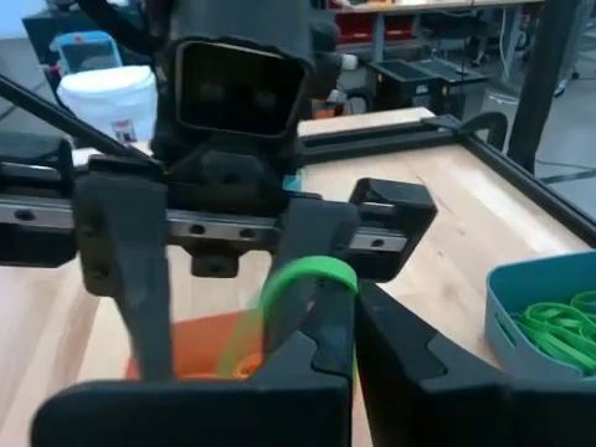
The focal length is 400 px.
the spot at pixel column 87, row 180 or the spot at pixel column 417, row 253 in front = the spot at pixel column 87, row 180
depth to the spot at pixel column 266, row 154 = 17.3 cm
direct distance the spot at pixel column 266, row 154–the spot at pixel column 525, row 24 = 412.9 cm
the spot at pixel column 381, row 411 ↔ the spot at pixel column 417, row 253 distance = 38.3 cm
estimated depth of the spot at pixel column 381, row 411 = 8.0 cm
